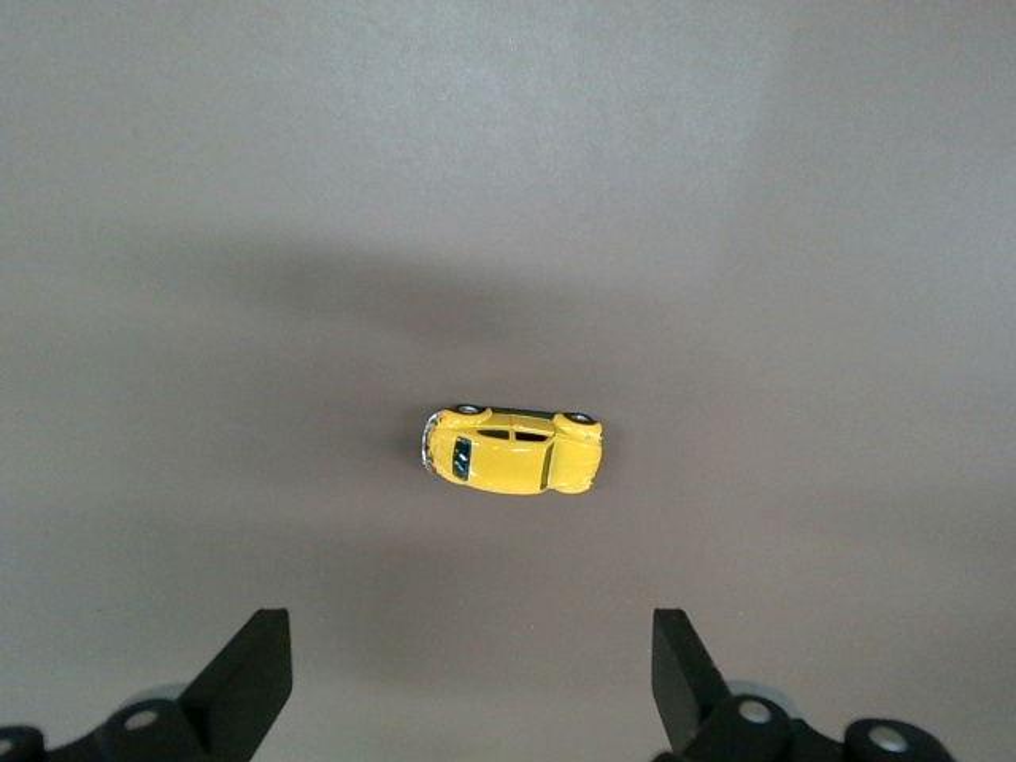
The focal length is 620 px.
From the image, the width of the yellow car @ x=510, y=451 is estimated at 5.0 cm.
